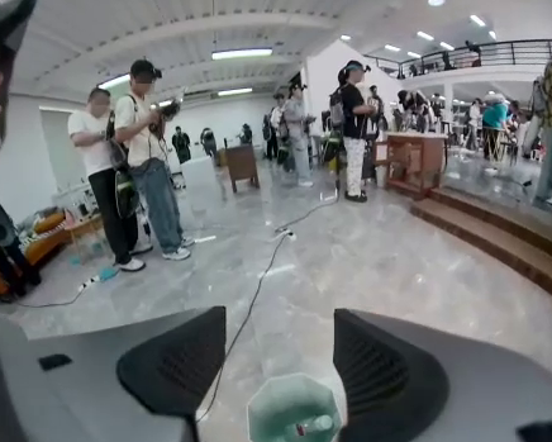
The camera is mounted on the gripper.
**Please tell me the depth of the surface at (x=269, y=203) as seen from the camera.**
approximately 2.52 m

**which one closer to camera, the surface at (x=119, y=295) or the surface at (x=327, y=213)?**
the surface at (x=119, y=295)

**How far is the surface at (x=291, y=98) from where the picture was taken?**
approximately 2.67 m

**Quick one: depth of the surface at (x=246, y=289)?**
approximately 1.15 m

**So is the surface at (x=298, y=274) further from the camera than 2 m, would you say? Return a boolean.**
false

